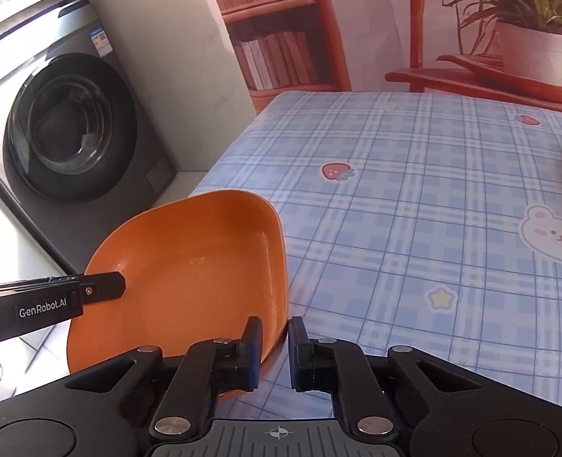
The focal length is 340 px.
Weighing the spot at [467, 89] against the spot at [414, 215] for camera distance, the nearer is the spot at [414, 215].
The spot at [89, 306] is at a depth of 0.181 m.
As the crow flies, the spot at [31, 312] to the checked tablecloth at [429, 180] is 0.283 m.
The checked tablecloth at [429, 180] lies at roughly 0.260 m from the camera.
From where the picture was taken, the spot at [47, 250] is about 0.925 m away.
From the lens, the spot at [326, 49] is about 0.515 m away.
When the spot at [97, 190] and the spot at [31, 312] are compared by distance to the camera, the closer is the spot at [31, 312].
